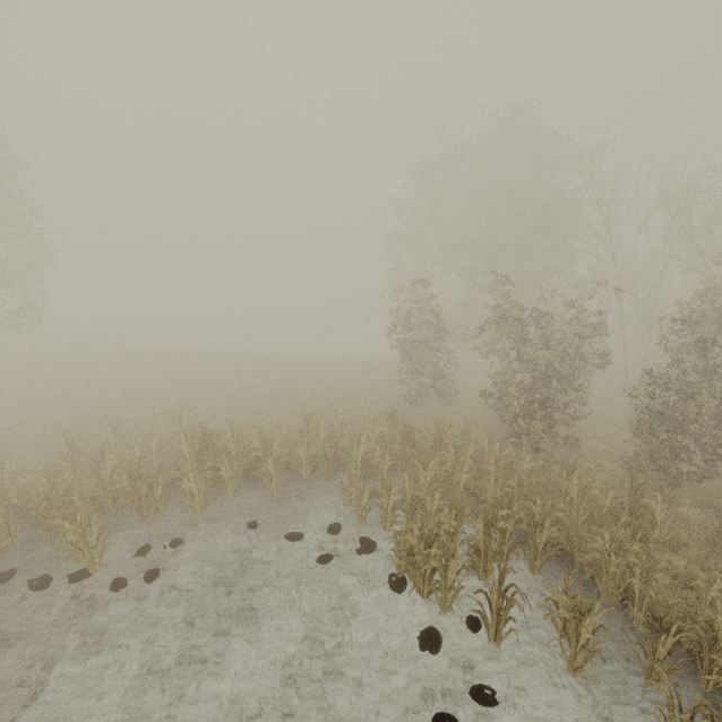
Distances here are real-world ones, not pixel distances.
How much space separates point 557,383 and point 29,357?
107 ft

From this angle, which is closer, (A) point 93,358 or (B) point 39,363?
(B) point 39,363

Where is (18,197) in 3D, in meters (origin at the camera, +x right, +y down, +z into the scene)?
(-17.40, -8.31, 18.41)

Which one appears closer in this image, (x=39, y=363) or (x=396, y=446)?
(x=396, y=446)

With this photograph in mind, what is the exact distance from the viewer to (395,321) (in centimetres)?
1625

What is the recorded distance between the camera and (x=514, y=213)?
22.1 metres

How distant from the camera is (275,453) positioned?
10273 mm

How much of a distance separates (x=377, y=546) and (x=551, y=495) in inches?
196

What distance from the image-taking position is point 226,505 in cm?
1030

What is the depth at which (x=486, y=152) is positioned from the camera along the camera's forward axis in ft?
75.4

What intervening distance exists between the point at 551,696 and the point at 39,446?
15.6 meters

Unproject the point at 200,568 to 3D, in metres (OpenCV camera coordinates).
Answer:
(-3.61, 4.69, 8.17)

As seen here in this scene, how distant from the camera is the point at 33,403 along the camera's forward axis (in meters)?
16.7

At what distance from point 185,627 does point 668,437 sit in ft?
41.6

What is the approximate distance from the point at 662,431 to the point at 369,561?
29.3 ft

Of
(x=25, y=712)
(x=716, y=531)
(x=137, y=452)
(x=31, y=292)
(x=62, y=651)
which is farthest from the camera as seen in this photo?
(x=31, y=292)

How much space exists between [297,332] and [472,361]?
80.5 feet

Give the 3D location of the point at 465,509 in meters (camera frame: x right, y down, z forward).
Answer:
(2.30, 3.26, 7.94)

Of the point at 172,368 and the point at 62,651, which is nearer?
the point at 62,651

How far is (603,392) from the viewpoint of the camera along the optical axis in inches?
755

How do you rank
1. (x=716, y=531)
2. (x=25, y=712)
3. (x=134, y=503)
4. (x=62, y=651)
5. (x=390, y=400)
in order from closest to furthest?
(x=25, y=712) → (x=62, y=651) → (x=716, y=531) → (x=134, y=503) → (x=390, y=400)

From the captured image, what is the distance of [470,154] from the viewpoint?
22424mm

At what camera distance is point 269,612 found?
719 cm
